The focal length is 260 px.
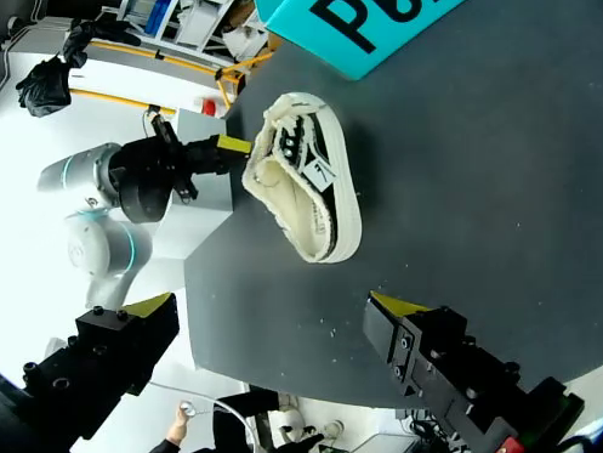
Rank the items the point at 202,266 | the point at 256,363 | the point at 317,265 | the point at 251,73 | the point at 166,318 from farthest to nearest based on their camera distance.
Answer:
the point at 251,73, the point at 202,266, the point at 256,363, the point at 317,265, the point at 166,318

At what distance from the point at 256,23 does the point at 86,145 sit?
1.683m

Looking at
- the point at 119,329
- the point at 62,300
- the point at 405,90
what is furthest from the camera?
the point at 62,300

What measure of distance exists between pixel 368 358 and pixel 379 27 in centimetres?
38.3

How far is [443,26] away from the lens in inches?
7.89

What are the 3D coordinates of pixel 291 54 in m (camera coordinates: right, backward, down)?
(-0.011, -0.435, -0.347)

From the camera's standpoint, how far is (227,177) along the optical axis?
0.580 m

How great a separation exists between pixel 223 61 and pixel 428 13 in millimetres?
2389

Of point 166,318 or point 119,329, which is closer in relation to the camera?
point 119,329

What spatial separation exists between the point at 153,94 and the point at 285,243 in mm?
2271

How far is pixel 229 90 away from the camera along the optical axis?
2112 mm

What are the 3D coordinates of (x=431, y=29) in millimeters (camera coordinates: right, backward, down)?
(169, -214, -232)

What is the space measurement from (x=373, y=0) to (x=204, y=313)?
748 millimetres

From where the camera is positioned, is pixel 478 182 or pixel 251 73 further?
pixel 251 73

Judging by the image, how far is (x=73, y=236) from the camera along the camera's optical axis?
26.7 centimetres

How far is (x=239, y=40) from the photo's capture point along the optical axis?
187.0cm

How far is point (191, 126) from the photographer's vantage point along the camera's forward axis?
22.17 inches

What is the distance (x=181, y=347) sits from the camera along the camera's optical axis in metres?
1.299

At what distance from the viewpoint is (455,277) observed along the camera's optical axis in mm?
207

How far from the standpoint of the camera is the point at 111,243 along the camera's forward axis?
30.9cm

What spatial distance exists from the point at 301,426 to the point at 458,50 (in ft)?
6.074

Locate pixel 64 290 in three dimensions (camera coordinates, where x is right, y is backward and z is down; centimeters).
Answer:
(-138.6, -100.5, 42.9)
